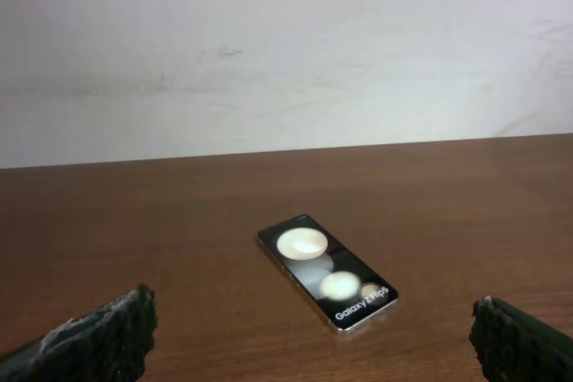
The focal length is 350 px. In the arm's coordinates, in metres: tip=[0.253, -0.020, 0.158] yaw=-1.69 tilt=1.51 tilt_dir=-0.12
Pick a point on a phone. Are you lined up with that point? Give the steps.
Phone: at (328, 273)
Where the gripper would land if lowered vertically: below the image
Error right in the image ~ 0.004 m
Error up in the image ~ 0.193 m
Image right, in the arm's axes = (cos(yaw), sin(yaw)) = (cos(-1.69), sin(-1.69)) = (-0.119, -0.993)
Image up, in the arm's axes = (-sin(yaw), cos(yaw)) = (0.993, -0.119)
Move = error right * image right + error up * image up = 0.004 * (-0.119, -0.993) + 0.193 * (0.993, -0.119) = (0.191, -0.027) m
New position = tip + move = (0.253, -0.020) + (0.191, -0.027) = (0.444, -0.047) m
Distance to move = sqrt(0.191**2 + (-0.027)**2) = 0.193 m
Lined up (within 0.02 m)? 0.193 >= 0.02, so no
